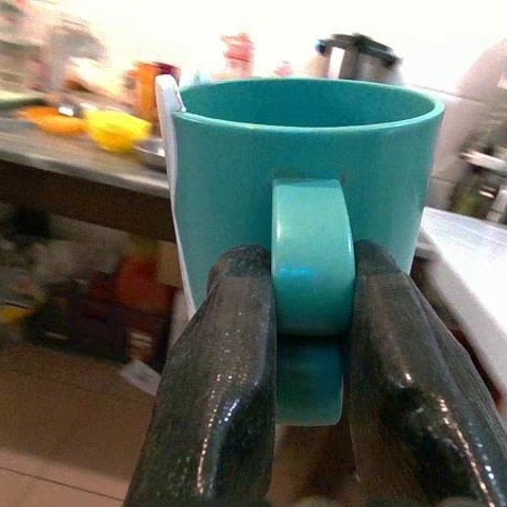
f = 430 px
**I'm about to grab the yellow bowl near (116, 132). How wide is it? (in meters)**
approx. 0.072 m

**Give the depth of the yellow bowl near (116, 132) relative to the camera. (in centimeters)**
approx. 73.6 cm

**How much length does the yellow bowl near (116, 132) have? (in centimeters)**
approx. 10.3 cm

